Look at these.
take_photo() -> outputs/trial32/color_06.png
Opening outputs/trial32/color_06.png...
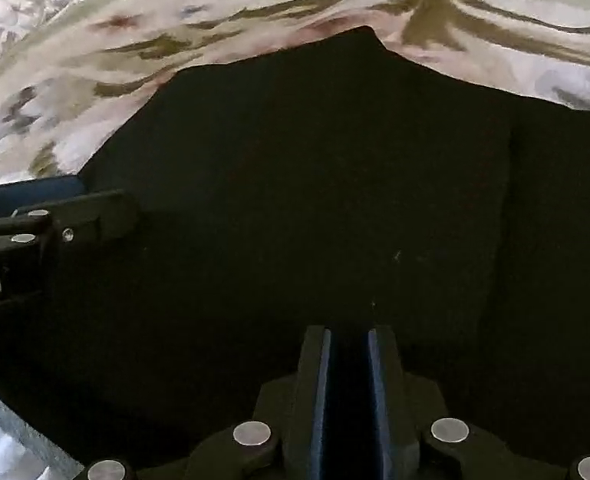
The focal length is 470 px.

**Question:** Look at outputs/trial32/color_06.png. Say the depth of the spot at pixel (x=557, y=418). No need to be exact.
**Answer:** 4 in

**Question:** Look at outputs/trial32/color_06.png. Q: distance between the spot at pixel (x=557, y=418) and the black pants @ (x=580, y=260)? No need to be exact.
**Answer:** 2 in

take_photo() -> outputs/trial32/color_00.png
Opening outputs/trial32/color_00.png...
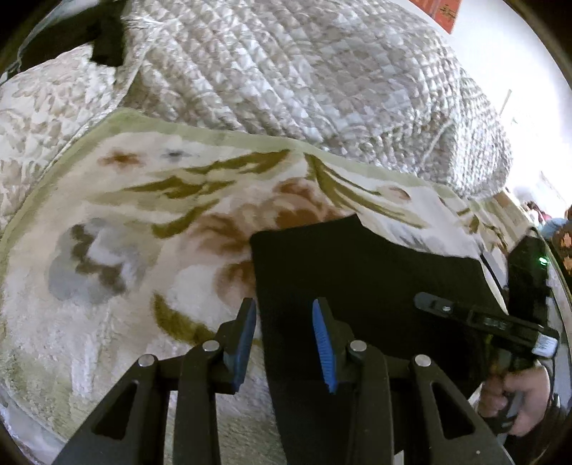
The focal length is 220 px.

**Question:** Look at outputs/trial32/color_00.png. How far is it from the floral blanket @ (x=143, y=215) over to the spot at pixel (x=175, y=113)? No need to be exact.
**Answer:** 12 in

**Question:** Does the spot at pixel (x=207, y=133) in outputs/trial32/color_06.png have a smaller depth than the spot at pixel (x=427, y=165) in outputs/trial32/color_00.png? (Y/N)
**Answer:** Y

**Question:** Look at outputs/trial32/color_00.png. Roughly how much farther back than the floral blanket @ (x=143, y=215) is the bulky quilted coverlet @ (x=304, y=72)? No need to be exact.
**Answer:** 7 in

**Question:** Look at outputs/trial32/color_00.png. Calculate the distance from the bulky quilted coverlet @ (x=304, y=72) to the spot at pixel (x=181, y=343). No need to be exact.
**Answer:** 20 in

